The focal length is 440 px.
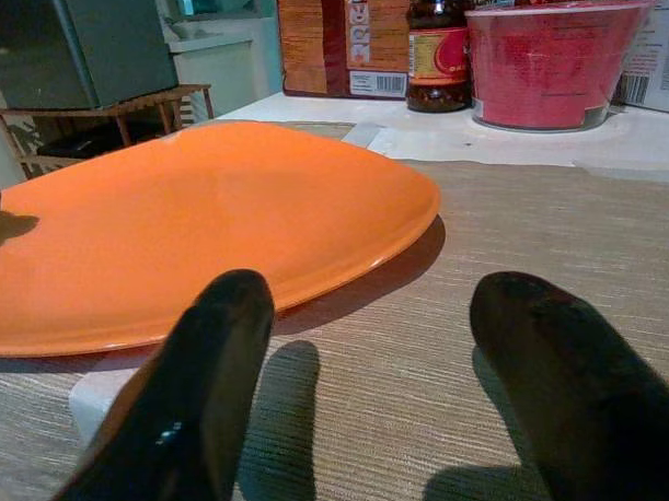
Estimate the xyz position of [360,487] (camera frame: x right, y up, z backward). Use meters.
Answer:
(0.006, -0.052, -0.096)

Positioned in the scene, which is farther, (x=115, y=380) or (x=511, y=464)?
(x=115, y=380)

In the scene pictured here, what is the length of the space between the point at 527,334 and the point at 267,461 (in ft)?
0.216

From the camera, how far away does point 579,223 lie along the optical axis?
0.643 feet

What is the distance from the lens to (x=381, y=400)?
4.54 inches

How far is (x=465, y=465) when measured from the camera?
0.322 feet

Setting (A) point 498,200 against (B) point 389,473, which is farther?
(A) point 498,200

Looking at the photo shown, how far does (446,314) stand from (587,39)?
0.866 ft

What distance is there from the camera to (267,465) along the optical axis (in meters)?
0.103

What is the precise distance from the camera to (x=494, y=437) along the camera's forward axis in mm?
103

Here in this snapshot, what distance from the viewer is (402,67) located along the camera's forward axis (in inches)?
18.22

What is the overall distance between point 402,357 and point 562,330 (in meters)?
0.063

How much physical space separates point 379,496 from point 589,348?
0.180ft

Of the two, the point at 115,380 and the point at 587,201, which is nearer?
the point at 115,380

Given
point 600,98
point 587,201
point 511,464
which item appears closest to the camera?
point 511,464

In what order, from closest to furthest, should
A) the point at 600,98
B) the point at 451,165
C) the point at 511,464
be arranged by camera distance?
the point at 511,464 → the point at 451,165 → the point at 600,98

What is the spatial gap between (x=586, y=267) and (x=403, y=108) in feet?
1.052

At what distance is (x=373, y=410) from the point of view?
0.370 ft

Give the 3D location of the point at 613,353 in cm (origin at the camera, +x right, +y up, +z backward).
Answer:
(4.1, -1.5, -6.5)

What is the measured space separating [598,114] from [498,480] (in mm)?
335

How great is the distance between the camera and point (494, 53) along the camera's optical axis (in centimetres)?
33.3

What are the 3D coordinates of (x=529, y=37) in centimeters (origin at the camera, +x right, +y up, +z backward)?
(13.7, 15.0, -30.9)

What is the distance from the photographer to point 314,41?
1.606 ft
